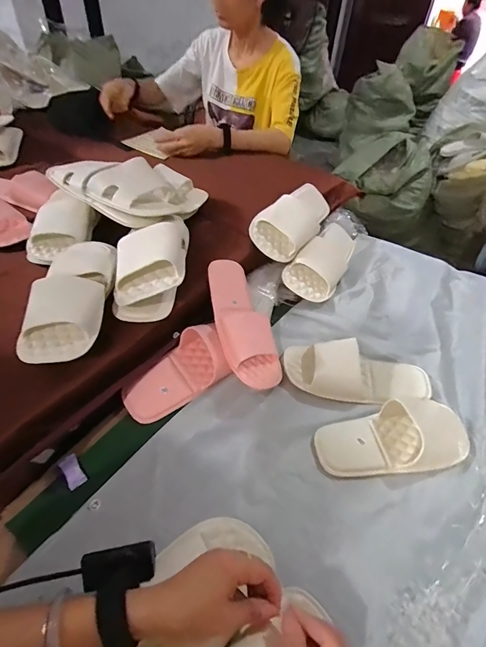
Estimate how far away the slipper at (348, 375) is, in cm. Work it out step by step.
Opposite edges: (283, 369), (427, 374)
Actual size across the view ≈ 23.4 cm
Size in pixels = √((427 − 283)² + (374 − 369)²) = 144 px
Focal length ≈ 360 px
Depth = focal length × actual size / size in pixels = 360 × 23.4 / 144 = 58.5 cm
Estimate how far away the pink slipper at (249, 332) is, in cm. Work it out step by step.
Opposite edges: (224, 259), (259, 390)
Actual size across the view ≈ 22.7 cm
Size in pixels = √((259 − 224)² + (390 − 259)²) = 136 px
Depth = focal length × actual size / size in pixels = 360 × 22.7 / 136 = 60.1 cm
